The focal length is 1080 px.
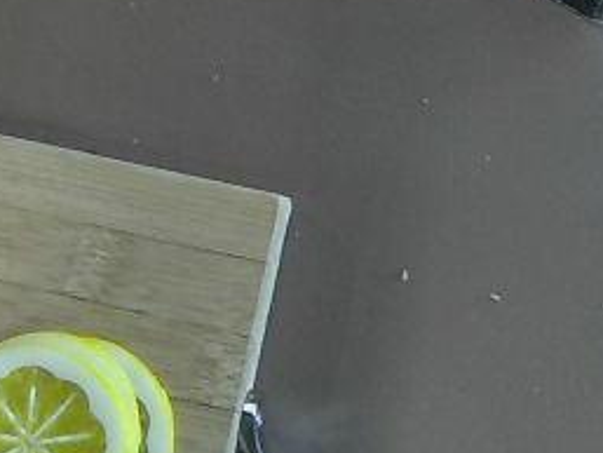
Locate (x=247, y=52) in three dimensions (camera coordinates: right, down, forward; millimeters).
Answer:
(-18, -56, 352)

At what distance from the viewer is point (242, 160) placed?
1.159 ft

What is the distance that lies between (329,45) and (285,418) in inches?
4.69

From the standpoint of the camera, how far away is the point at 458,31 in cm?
34.2

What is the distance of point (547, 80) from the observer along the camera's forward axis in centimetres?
33.8

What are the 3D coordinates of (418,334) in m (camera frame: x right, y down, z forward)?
(0.037, 0.034, 0.346)

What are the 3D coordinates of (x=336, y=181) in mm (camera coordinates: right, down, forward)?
(11, -14, 349)

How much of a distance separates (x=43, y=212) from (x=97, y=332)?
0.040 metres

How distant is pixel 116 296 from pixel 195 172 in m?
0.046

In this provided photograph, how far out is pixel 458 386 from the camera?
13.57 inches

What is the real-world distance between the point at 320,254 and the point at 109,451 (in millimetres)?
84

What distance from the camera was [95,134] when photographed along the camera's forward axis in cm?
36.0

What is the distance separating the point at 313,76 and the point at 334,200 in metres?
0.041

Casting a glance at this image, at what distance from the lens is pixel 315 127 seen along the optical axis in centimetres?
35.0

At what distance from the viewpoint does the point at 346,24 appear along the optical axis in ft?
1.140

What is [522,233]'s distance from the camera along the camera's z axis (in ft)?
1.117

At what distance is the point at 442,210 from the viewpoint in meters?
0.344

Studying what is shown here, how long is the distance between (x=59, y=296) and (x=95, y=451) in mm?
48

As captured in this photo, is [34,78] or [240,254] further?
[34,78]
